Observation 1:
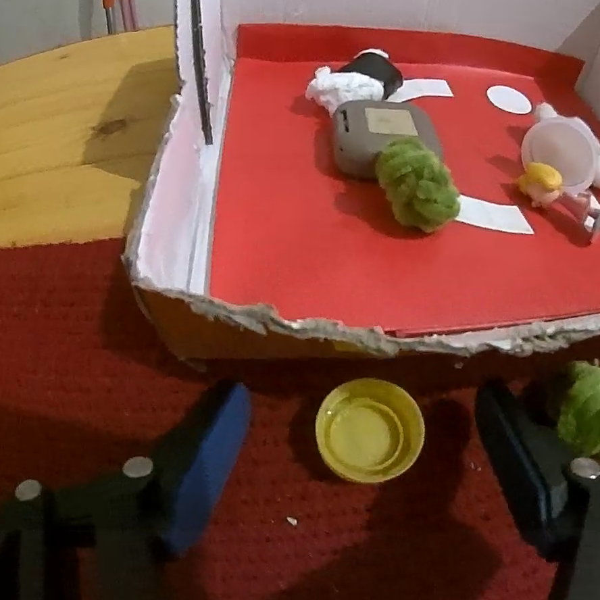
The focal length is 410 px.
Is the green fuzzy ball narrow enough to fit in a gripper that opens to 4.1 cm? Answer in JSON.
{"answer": true}
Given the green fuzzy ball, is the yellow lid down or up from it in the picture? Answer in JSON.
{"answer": "down"}
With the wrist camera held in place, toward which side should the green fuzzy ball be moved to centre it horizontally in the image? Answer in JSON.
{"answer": "left"}
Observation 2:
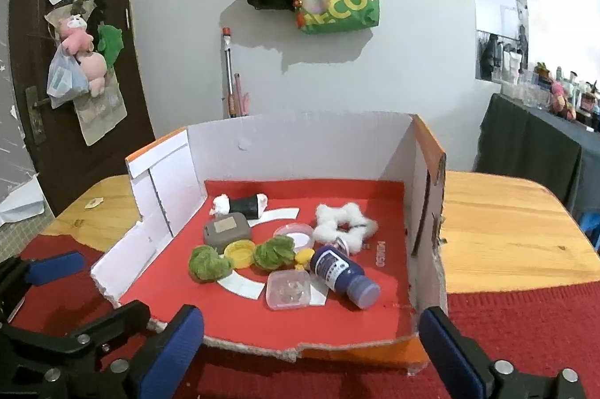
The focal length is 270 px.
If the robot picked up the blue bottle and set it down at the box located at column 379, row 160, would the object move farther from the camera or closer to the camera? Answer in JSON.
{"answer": "farther"}
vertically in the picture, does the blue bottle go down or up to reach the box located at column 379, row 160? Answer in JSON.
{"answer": "up"}
